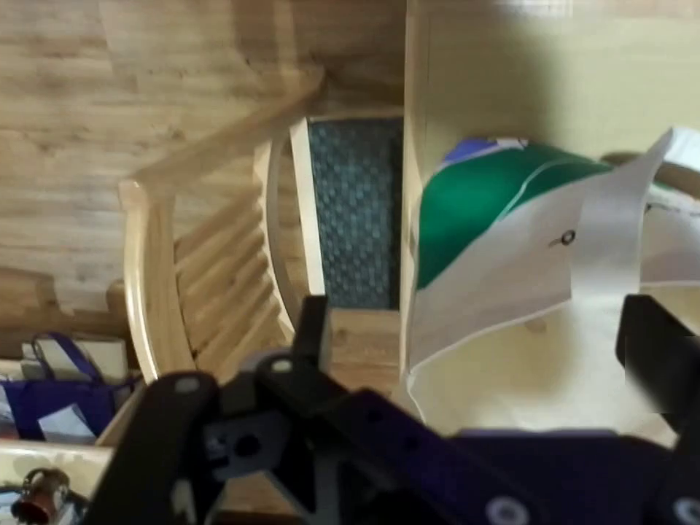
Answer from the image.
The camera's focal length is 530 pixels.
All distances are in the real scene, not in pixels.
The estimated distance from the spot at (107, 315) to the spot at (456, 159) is 1498 millimeters.
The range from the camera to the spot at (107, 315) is 1732 millimeters.
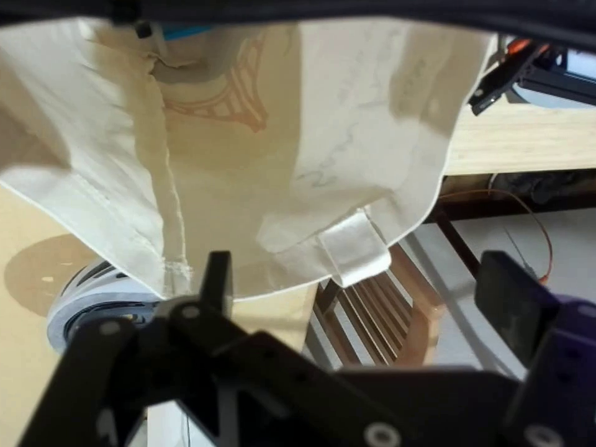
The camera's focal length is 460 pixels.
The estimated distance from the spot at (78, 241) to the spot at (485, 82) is 561 millimeters.
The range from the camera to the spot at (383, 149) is 278 millimeters.
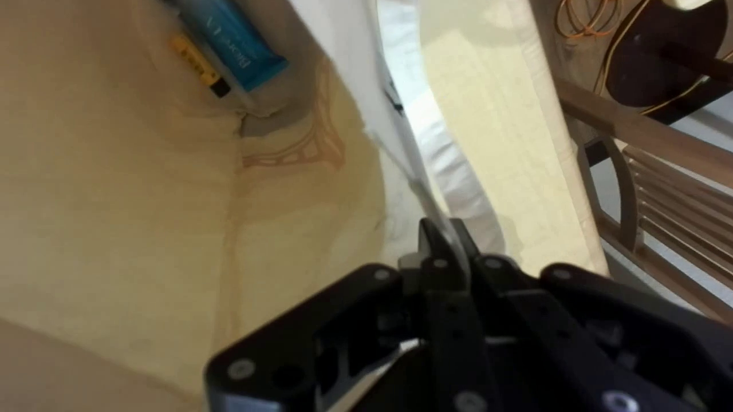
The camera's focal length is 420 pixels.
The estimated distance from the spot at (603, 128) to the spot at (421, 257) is 764 millimeters.
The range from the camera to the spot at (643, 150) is 700 millimeters.
